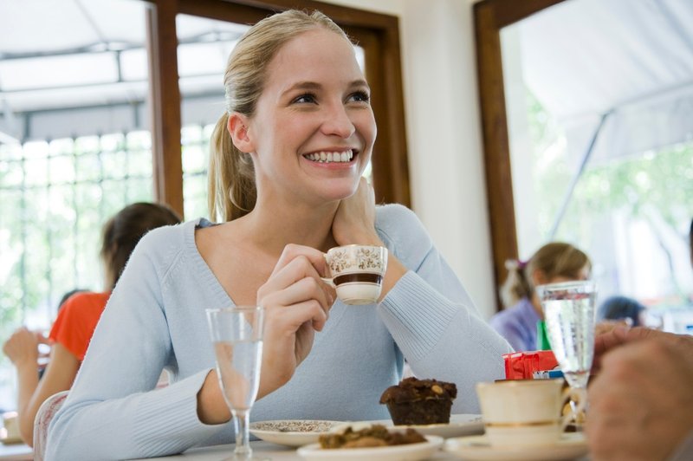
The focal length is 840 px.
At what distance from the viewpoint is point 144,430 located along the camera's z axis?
3.87 feet

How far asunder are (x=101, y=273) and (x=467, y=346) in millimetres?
1733

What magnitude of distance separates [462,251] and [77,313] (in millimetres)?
2073

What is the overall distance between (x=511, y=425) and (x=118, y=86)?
3324 mm

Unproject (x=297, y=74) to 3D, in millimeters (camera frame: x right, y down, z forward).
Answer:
(-91, -289, 1567)

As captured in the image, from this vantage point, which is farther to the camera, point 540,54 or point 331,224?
point 540,54

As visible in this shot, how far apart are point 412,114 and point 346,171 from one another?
288 centimetres

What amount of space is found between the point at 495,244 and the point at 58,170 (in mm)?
2134

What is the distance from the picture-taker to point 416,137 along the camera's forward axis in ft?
14.3

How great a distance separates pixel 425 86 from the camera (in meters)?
4.32

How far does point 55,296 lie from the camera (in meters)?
3.71

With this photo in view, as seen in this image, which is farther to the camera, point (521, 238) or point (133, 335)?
point (521, 238)

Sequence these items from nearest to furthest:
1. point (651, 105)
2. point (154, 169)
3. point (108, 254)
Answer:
point (108, 254), point (154, 169), point (651, 105)

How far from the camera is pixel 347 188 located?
5.06 ft

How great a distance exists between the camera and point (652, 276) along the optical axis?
4555 millimetres

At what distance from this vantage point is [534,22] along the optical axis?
4.37 meters

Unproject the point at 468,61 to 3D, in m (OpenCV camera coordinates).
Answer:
(0.63, -0.87, 4.34)

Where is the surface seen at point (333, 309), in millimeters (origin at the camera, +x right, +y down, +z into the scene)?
(-24, 152, 1624)

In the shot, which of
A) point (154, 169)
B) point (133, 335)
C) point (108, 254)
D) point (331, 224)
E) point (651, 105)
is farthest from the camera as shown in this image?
point (651, 105)

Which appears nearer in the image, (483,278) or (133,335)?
(133,335)

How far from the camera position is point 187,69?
12.8ft

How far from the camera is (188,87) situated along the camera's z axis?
3.88 metres

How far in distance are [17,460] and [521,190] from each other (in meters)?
2.85
